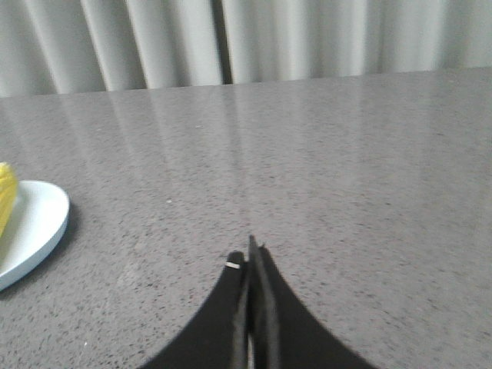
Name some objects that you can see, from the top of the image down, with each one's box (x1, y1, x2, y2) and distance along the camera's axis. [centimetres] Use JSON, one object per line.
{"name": "white curtain", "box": [0, 0, 492, 97], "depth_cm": 74.7}
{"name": "white plate", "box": [0, 181, 69, 291], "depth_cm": 38.8}

